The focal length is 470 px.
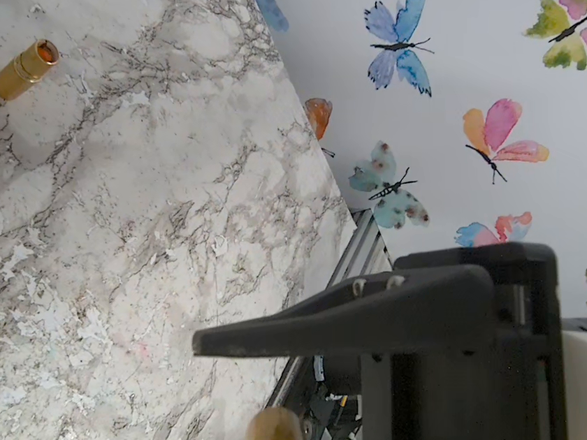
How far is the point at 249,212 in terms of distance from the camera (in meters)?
0.538

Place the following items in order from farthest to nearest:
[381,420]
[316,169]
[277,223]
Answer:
[316,169], [277,223], [381,420]

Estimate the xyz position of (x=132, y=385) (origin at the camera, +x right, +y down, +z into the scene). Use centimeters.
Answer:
(-12.8, 12.3, 36.0)

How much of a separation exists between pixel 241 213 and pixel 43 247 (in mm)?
232

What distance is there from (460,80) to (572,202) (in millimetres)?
228

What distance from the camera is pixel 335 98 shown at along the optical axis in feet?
2.463

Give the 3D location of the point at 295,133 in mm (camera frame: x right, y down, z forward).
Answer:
(1, -112, 663)

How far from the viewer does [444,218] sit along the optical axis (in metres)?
0.775

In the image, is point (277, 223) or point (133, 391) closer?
point (133, 391)

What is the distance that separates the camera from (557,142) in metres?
0.658

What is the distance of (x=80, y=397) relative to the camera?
323 mm

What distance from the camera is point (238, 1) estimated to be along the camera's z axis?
2.005 feet

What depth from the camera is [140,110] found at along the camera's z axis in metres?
0.430

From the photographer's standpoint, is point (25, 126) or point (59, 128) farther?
point (59, 128)

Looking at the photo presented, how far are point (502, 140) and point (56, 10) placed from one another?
0.577 m

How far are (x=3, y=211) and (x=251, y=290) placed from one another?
261 millimetres

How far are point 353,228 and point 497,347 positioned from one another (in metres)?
0.634

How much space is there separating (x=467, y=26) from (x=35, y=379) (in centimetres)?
61.8

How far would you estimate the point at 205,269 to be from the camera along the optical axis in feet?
1.493

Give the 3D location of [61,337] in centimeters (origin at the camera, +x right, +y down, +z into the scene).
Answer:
(-16.4, 7.8, 32.1)

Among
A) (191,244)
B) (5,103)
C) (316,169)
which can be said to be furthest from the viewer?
(316,169)

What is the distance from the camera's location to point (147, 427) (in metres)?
0.362

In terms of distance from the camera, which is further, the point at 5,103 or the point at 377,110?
the point at 377,110
